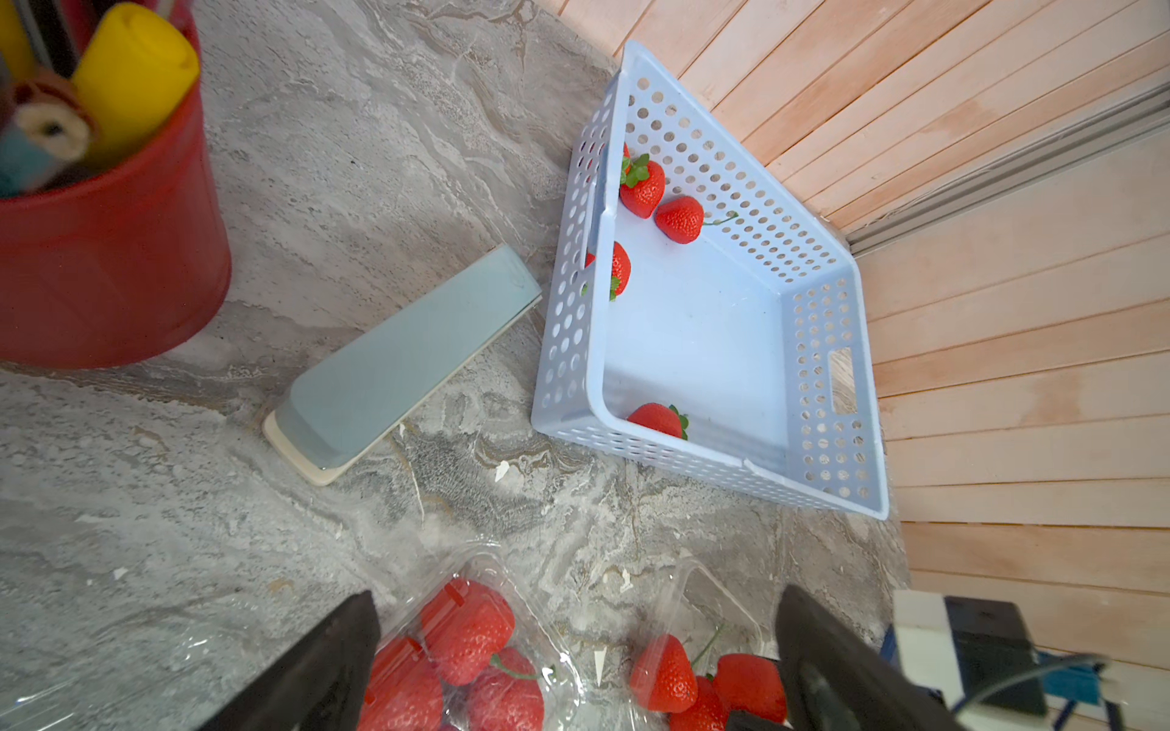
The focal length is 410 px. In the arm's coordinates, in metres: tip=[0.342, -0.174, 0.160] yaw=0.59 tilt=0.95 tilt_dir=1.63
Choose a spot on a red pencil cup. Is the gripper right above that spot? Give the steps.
Red pencil cup: at (116, 257)
Going straight down, the gripper lands at: (409, 556)
Offset right in the picture: about -0.105 m
Offset up in the picture: about 0.080 m
Picture right, in the arm's axes = (cos(yaw), sin(yaw)) = (cos(0.59), sin(0.59)) = (0.831, 0.556)
Picture up, in the arm's axes = (-sin(yaw), cos(yaw)) = (-0.556, 0.831)
Move = offset right * picture right + offset up * picture up = -0.105 * (0.831, 0.556) + 0.080 * (-0.556, 0.831) = (-0.132, 0.008) m
Goal = tip + move = (0.342, -0.174) + (-0.132, 0.008) = (0.210, -0.166) m
Distance to move = sqrt((-0.132)^2 + 0.008^2) = 0.132 m
Lined up (within 0.02 m)? 0.132 >= 0.02, so no
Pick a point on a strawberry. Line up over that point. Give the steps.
Strawberry: at (469, 622)
Going straight down, the gripper lands at: (409, 556)
Offset right in the picture: about 0.021 m
Offset up in the picture: about -0.025 m
Picture right, in the arm's axes = (cos(yaw), sin(yaw)) = (cos(0.59), sin(0.59)) = (0.831, 0.556)
Picture up, in the arm's axes = (-sin(yaw), cos(yaw)) = (-0.556, 0.831)
Move = offset right * picture right + offset up * picture up = 0.021 * (0.831, 0.556) + (-0.025) * (-0.556, 0.831) = (0.031, -0.009) m
Goal = tip + move = (0.342, -0.174) + (0.031, -0.009) = (0.373, -0.183) m
Distance to move = sqrt(0.031^2 + (-0.009)^2) = 0.032 m
Lined up before moving (within 0.02 m)? 0.032 >= 0.02, so no
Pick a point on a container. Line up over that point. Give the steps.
Container: at (733, 336)
Going straight down, the gripper lands at: (409, 556)
Offset right in the picture: about 0.293 m
Offset up in the picture: about 0.178 m
Picture right, in the arm's axes = (cos(yaw), sin(yaw)) = (cos(0.59), sin(0.59)) = (0.831, 0.556)
Picture up, in the arm's axes = (-sin(yaw), cos(yaw)) = (-0.556, 0.831)
Move = offset right * picture right + offset up * picture up = 0.293 * (0.831, 0.556) + 0.178 * (-0.556, 0.831) = (0.145, 0.311) m
Goal = tip + move = (0.342, -0.174) + (0.145, 0.311) = (0.487, 0.137) m
Distance to move = sqrt(0.145^2 + 0.311^2) = 0.343 m
Lined up before moving (within 0.02 m)? 0.343 >= 0.02, so no
